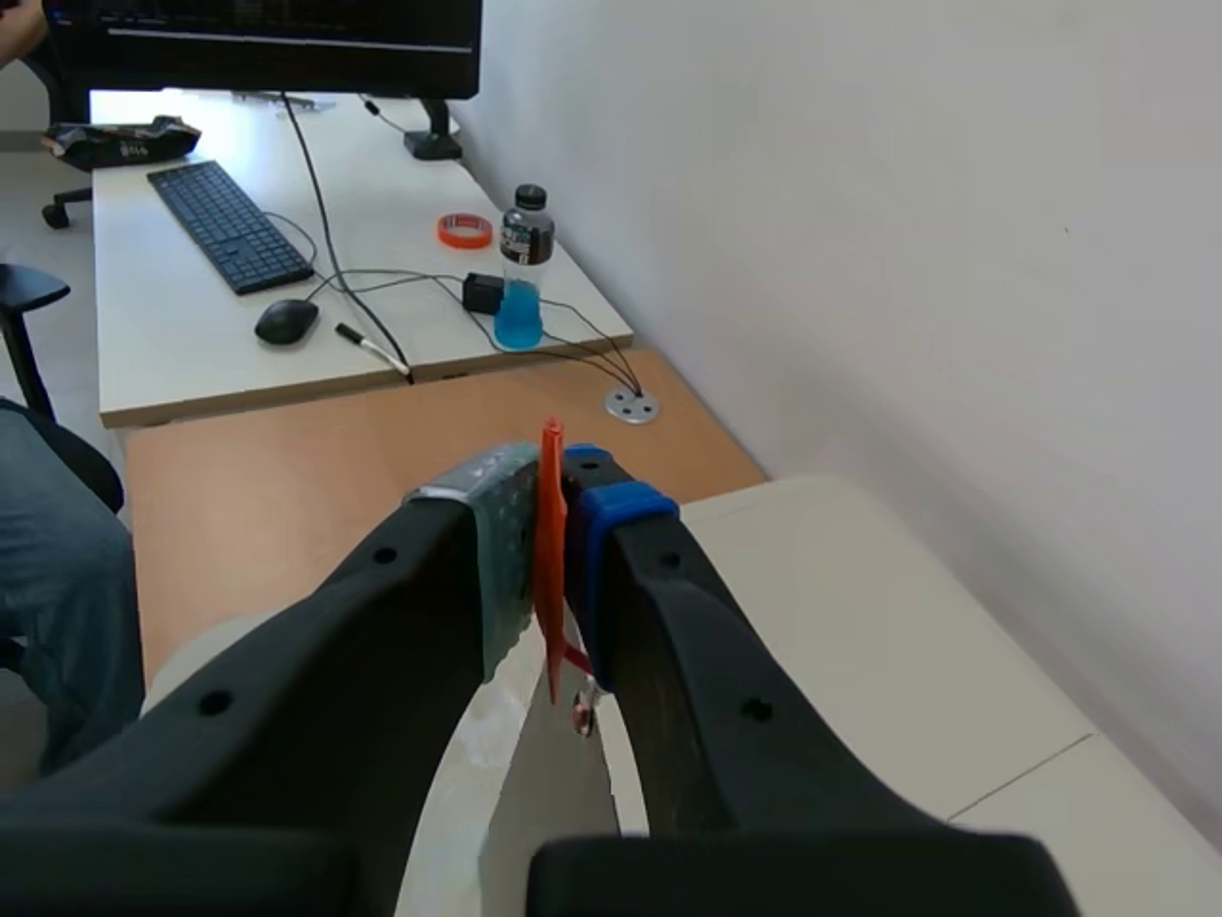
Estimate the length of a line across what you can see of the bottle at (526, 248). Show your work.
Physical span ≈ 22.8 cm
Edge pixels: (515, 348), (533, 187)
Span in pixels = √((533 - 515)² + (348 - 187)²) = 162 px
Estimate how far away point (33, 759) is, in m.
1.189
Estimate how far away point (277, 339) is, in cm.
97.7
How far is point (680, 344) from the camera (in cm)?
108.0
